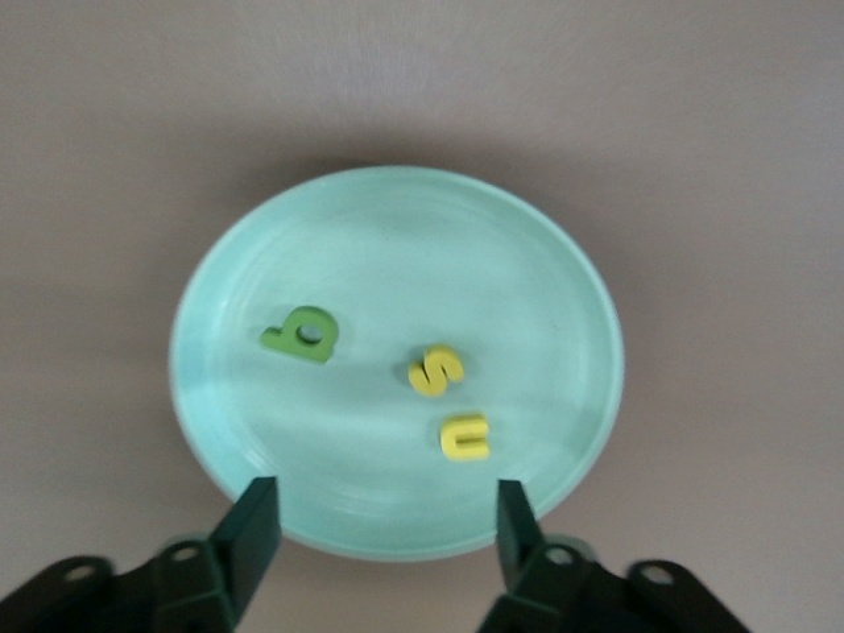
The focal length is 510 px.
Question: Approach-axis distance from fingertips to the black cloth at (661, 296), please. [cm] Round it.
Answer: No black cloth visible

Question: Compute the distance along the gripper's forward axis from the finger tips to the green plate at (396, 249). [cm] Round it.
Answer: 7

